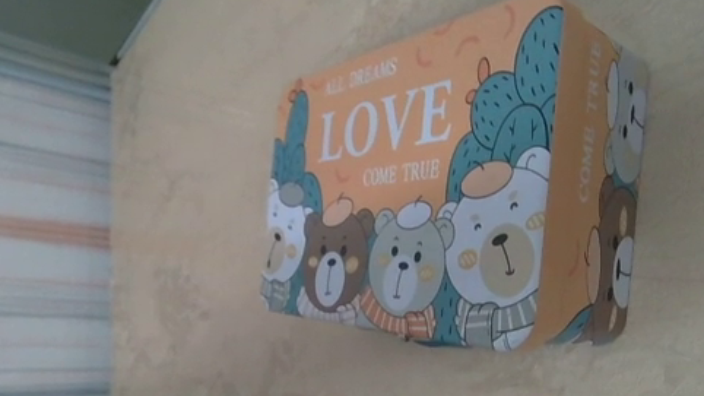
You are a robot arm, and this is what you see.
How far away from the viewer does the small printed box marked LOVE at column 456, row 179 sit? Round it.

22 cm.

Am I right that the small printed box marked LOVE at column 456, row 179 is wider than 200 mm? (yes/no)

No.

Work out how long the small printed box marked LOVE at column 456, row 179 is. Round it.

18 cm.

